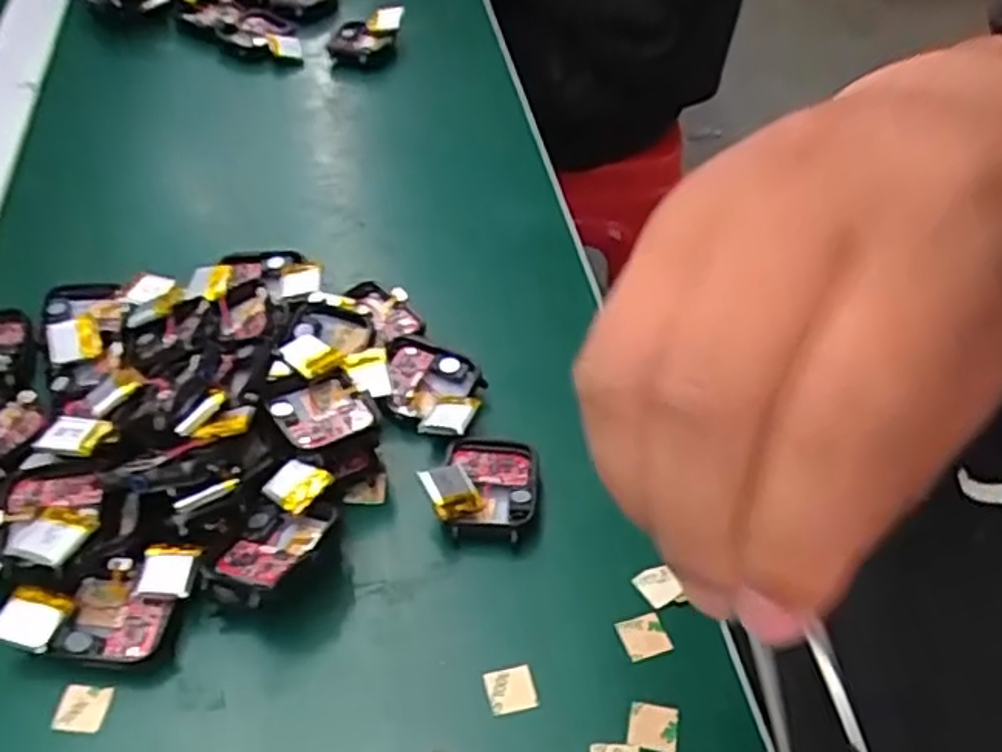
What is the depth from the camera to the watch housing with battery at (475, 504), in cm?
33.3
